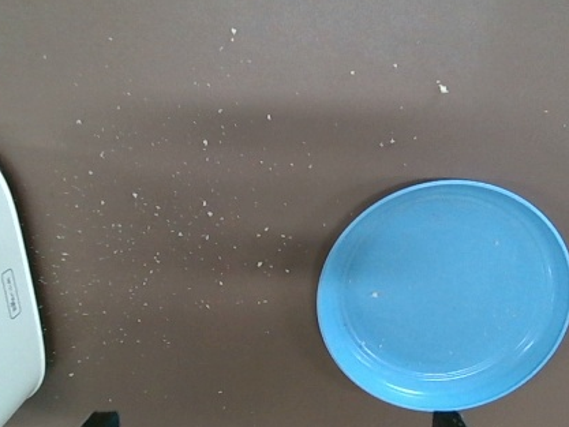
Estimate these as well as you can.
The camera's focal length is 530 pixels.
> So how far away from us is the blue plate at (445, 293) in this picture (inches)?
16 in or so.
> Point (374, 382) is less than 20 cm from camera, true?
No
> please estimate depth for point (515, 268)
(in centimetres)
Somewhere near 40 cm.
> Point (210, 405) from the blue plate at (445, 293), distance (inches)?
That's roughly 9 in.
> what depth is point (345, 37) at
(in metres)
0.37 m.
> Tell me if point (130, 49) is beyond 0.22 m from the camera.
Yes
